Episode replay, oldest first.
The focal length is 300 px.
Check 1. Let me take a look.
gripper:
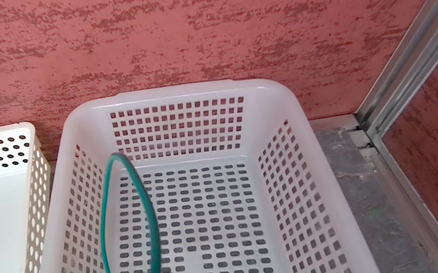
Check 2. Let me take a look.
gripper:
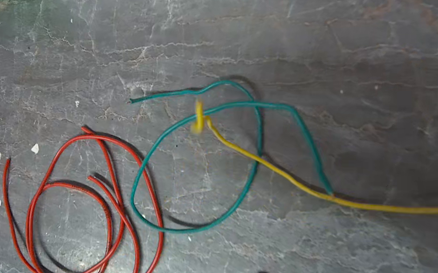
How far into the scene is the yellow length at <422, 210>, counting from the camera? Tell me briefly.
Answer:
Estimated at 19.8 cm.
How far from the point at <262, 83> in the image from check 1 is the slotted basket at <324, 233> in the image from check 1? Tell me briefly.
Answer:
Best guess: 16.1 cm.
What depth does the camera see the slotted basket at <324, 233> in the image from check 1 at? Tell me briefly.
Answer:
30.0 cm from the camera.
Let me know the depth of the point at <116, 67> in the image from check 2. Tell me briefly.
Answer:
Maybe 24.8 cm.
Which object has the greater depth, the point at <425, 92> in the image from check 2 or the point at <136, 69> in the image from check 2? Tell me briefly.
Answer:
The point at <136, 69> in the image from check 2, I'd say.
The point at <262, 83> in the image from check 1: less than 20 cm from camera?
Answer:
No
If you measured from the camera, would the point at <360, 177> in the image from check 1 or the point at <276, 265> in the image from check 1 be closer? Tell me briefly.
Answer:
The point at <276, 265> in the image from check 1 is nearer.
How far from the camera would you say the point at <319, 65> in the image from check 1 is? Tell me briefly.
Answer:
I'd estimate 41.9 cm.
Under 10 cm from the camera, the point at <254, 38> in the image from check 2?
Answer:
No
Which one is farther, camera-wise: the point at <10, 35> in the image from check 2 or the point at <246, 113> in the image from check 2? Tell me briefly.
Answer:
The point at <10, 35> in the image from check 2, it's more distant.
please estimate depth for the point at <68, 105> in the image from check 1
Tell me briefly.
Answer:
About 34.2 cm from the camera.
